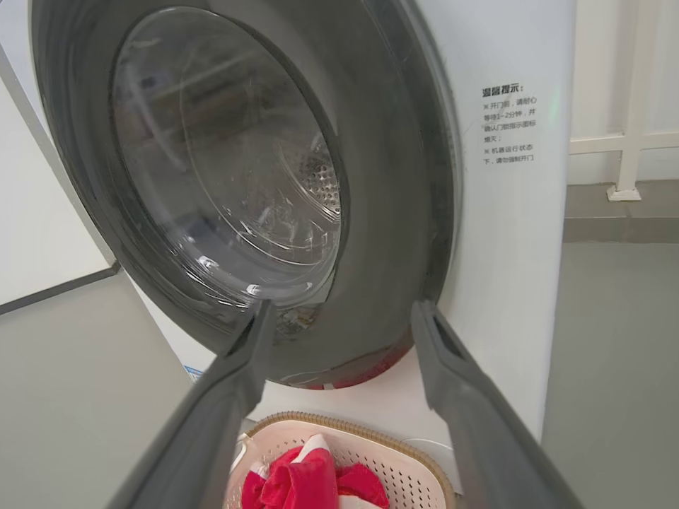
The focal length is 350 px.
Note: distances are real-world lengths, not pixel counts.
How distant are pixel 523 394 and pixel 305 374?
223 mm

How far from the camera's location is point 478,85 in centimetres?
21.6

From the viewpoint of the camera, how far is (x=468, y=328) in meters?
0.31

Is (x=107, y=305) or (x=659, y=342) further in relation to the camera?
(x=107, y=305)

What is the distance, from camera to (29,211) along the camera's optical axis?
136.2 centimetres

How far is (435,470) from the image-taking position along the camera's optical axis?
391 mm

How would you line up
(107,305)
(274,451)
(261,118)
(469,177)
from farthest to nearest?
(107,305), (274,451), (261,118), (469,177)

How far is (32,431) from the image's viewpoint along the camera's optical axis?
2.646ft

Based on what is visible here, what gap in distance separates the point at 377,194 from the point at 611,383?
0.60 metres

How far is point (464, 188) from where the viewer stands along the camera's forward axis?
9.98 inches

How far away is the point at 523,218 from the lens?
0.24 m

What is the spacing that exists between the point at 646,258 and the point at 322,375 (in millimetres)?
891

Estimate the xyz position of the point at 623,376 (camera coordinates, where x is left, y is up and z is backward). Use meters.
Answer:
(-0.480, -0.206, -0.585)

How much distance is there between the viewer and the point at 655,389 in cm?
55.0

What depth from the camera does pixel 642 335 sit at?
0.65m

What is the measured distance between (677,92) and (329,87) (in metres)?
1.06

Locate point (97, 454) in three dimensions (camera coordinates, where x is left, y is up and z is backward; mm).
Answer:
(510, -422, -704)

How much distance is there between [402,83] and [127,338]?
1181 mm

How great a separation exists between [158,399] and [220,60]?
793mm

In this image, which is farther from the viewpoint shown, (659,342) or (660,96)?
(660,96)

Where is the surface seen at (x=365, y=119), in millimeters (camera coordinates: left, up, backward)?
(-16, 83, -215)

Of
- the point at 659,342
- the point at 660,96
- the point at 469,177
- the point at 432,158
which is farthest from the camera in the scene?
the point at 660,96

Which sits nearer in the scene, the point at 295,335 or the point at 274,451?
the point at 295,335
